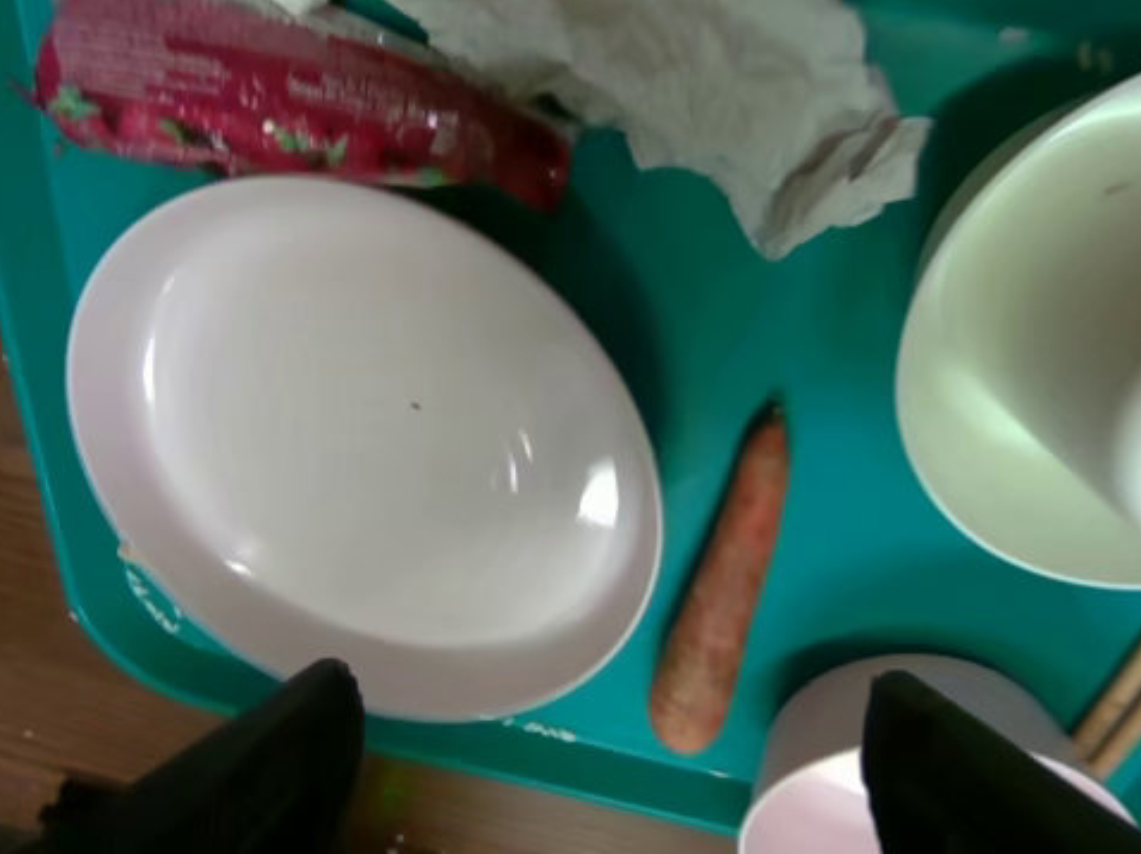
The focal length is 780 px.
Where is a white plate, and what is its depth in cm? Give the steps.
Position in the image: (361, 432)
Opposite edges: (138, 221), (590, 673)
Span in the image = √((590 - 138)² + (673 - 221)²) = 639 px
Physical span ≈ 18.7 cm
Depth = focal length · physical span / span in the image = 780 · 18.7 / 639 = 22.8 cm
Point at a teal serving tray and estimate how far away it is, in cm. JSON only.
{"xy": [726, 328], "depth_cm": 21.7}
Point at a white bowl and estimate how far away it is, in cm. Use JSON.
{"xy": [808, 817], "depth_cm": 28.6}
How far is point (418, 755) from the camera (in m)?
0.308
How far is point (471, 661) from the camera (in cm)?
28.0
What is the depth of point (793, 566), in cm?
25.3
